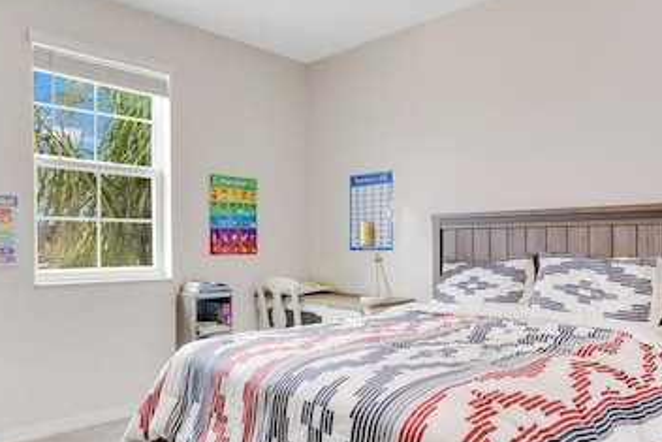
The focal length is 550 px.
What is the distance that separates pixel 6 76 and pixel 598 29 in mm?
3179

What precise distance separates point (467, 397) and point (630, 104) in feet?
7.12

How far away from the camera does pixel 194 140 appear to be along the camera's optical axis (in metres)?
3.82

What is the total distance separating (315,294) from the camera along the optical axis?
4.13 metres

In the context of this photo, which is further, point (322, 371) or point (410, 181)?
point (410, 181)

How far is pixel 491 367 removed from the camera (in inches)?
66.3

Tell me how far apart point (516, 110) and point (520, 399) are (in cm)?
230

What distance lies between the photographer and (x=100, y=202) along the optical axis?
3477 millimetres

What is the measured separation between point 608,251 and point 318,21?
2.33 metres

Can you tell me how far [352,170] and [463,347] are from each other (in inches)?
94.8

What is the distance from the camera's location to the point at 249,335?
2.27 metres

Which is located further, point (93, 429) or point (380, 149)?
point (380, 149)

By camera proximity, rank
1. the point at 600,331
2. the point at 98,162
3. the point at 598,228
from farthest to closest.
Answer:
1. the point at 98,162
2. the point at 598,228
3. the point at 600,331

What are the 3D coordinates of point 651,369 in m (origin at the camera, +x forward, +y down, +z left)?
(1.88, 0.52, -1.12)

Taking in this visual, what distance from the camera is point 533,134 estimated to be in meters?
3.23

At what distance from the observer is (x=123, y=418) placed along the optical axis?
335 centimetres

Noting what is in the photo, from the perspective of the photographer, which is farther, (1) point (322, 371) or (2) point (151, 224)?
(2) point (151, 224)

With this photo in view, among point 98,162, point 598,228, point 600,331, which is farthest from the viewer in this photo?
point 98,162

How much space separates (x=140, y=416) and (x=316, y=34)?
293cm

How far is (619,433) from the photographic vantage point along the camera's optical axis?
151 cm

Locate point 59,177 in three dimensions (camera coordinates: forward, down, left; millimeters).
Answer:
(3325, -247, 1616)

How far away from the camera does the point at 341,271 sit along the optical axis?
4278 millimetres

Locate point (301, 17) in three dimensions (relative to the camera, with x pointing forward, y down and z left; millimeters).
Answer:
(3737, -1318, 189)
